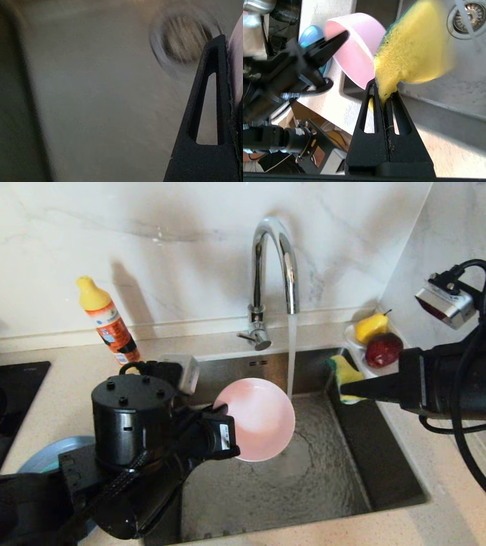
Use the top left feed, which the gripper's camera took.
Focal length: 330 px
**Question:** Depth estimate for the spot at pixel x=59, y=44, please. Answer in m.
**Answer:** That's 0.523 m.

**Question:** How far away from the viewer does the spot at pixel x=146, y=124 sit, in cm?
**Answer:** I'd say 48.7 cm.

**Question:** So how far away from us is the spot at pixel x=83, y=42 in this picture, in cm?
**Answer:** Looks like 52.3 cm.

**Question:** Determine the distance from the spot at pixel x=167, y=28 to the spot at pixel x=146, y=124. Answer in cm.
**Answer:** roughly 16.0 cm

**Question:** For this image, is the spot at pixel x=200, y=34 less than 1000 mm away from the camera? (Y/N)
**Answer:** Y

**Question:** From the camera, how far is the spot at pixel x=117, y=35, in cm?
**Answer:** Roughly 52.4 cm.

